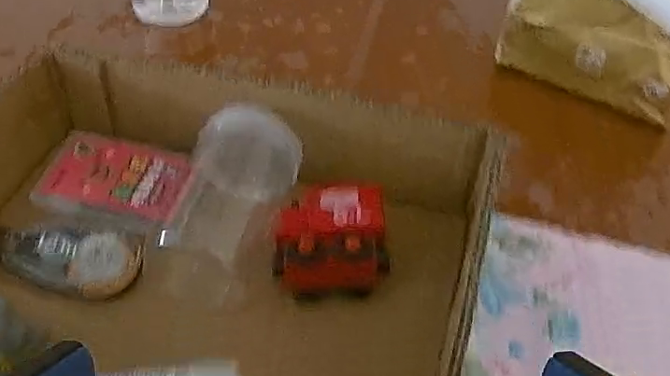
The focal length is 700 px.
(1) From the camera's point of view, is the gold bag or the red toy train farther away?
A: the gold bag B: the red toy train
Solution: A
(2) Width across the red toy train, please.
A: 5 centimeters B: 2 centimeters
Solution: A
